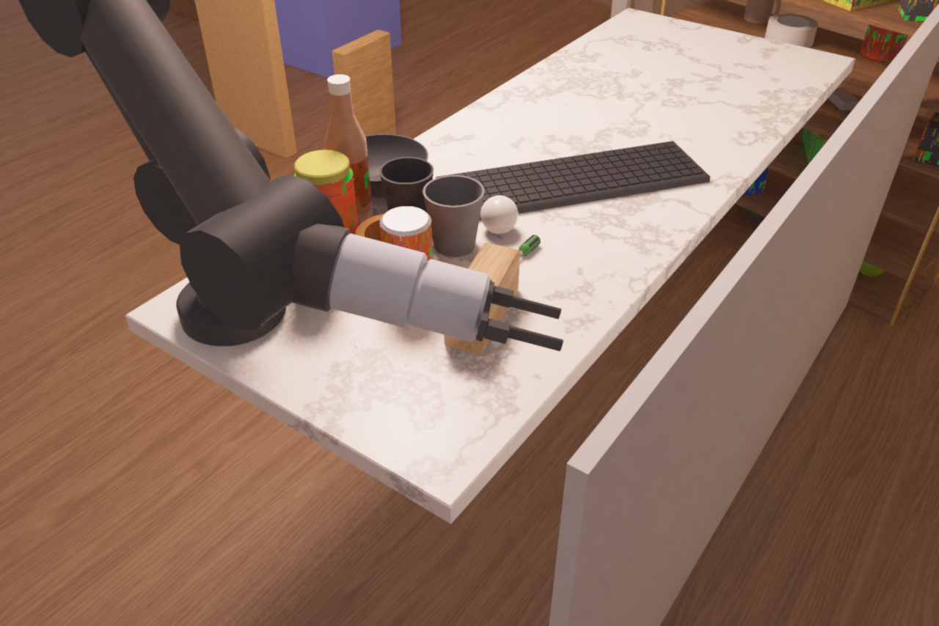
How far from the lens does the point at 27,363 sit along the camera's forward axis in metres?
1.932

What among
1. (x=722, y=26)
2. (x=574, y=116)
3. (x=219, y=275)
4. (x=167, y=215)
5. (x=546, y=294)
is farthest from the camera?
(x=722, y=26)

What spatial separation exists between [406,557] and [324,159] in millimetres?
774

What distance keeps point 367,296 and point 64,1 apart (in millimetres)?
446

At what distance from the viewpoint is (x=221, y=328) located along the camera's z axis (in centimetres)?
102.7

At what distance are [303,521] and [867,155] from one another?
119.8 cm

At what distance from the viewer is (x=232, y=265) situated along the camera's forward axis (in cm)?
71.2

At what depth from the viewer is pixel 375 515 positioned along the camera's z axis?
1594 mm

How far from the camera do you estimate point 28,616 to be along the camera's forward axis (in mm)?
1431

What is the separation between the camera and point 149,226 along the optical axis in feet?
7.819

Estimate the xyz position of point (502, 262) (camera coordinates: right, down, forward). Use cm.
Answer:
(4.4, -6.7, 107.5)

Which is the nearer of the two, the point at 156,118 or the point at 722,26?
the point at 156,118

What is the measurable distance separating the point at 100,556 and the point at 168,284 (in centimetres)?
83.7

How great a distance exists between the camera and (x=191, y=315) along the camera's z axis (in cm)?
104.2

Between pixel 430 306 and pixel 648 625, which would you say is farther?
pixel 648 625

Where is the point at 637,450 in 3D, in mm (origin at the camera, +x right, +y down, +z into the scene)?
(161, 131, 786)

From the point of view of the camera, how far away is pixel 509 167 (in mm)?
1369
